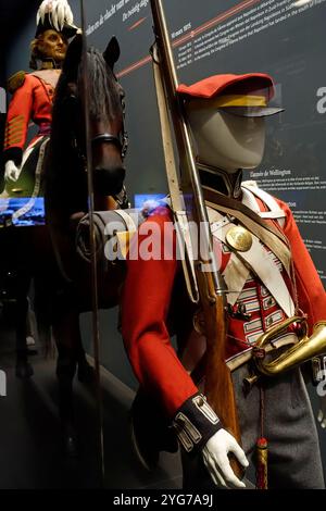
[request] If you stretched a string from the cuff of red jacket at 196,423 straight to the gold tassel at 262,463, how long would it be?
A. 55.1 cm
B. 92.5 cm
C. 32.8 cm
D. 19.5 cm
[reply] C.
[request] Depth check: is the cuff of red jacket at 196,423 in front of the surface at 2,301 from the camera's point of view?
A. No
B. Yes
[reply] B.
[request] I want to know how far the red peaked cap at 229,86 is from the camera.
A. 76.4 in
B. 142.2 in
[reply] A.
